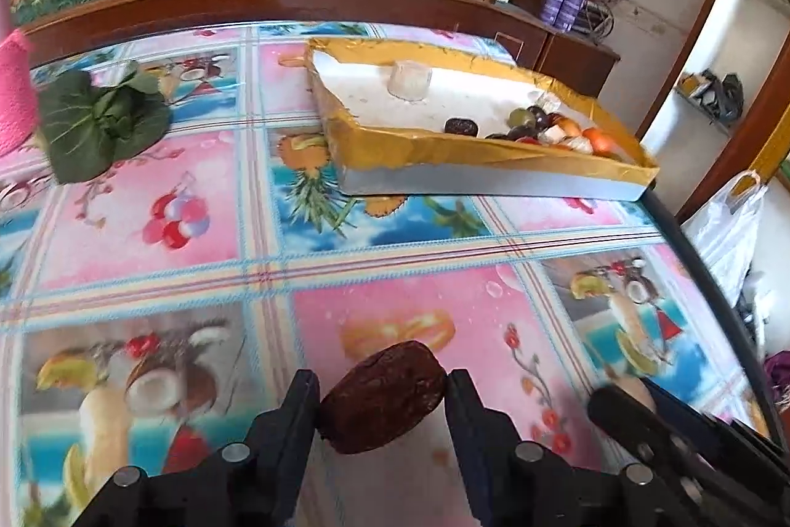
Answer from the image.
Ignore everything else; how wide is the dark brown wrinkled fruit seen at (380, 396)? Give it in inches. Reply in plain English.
The width across the dark brown wrinkled fruit seen at (380, 396) works out to 1.1 inches.
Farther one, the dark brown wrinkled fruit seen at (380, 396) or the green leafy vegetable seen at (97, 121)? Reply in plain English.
Between the green leafy vegetable seen at (97, 121) and the dark brown wrinkled fruit seen at (380, 396), the one that lies farther from the camera is the green leafy vegetable.
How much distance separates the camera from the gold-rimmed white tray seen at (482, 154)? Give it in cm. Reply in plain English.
The gold-rimmed white tray seen at (482, 154) is at a depth of 20.6 centimetres.
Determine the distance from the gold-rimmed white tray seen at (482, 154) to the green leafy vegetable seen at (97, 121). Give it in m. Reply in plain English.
The gold-rimmed white tray seen at (482, 154) and the green leafy vegetable seen at (97, 121) are 0.257 metres apart.
